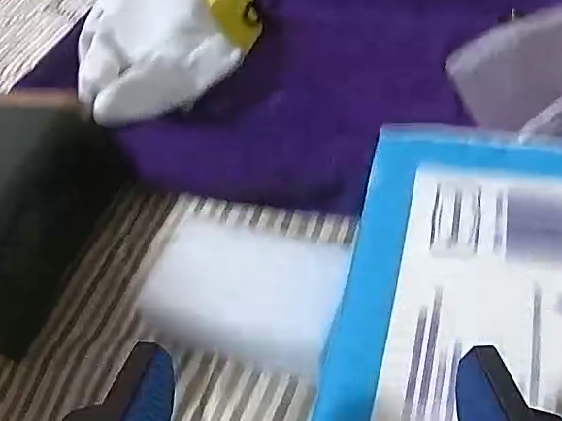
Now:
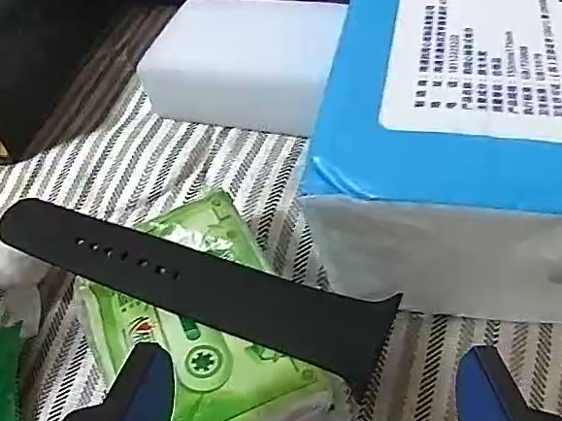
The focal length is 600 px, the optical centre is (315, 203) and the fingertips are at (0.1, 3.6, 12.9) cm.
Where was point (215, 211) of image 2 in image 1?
out of view
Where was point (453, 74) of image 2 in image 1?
[436, 409]
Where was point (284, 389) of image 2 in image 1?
out of view
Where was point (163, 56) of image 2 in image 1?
[159, 293]
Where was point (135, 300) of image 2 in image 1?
out of view
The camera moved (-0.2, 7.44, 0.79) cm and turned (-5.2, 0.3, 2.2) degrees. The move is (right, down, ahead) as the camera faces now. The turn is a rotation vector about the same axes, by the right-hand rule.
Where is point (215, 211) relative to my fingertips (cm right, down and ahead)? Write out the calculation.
Match in image 1: out of view, so can't triangulate
Depth by eye ~ 18.0 cm
Right of the camera = (x - centre x) * depth / focal length = (215 - 315) * 18.0 / 600 = -3.0 cm
Down from the camera = (y - centre y) * depth / focal length = (211 - 203) * 18.0 / 600 = 0.2 cm
From the fingertips = (right, down, depth) - fingertips = (-3.0, 0.2, 18.0) - (0.1, 3.6, 12.9) = (-3.1, -3.4, 5.1) cm
Between the fingers? no
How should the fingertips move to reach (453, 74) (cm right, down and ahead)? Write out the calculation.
Match in image 1: (436, 409)
Lens distortion: large, but it mostly cancels out here
Corrected for the turn = (436, 409) rotated by (5.2, -0.3, -2.2) degrees = (436, 345)
Disparity in y = 345 - 74 = 271 px
Pixels from centre = 345 - 203 = 142 px
Depth = (focal length * move down - pixels from centre * move ahead) / disparity = (600 * 7.44 - 142 * 0.79) / 271 = (4464 - 112.18) / 271 = 4351.82 / 271 = 16.1 cm
Right of the camera ~ 3.8 cm
Down from the camera ~ -3.6 cm
From the fingertips = (right, down, depth) - fingertips = (3.8, -3.6, 16.1) - (0.1, 3.6, 12.9) = (3.7, -7.2, 3.2) cm
Between the fingers? no
